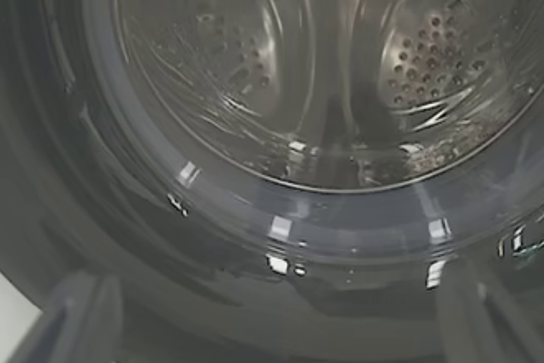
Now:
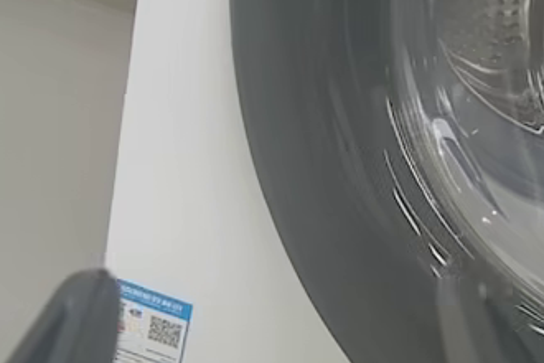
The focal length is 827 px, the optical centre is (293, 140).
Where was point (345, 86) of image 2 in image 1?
[43, 157]
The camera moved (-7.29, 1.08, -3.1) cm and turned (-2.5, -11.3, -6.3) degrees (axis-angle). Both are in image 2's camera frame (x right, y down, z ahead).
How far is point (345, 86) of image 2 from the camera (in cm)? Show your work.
Same point in image 1: (43, 157)
Lens distortion: small
Corrected for the turn = (43, 157) rotated by (2.5, 11.3, 6.3) degrees = (214, 103)
Shift in x = 214 - 345 = -131 px
Pixels from centre = 214 - 293 = -79 px
Depth = (focal length * move right - pixels from centre * move ahead) / shift = (827 * (-7.29) - (-79) * (-3.1)) / (-131) = (-6028.83 - 244.9) / (-131) = -6273.73 / (-131) = 47.9 cm
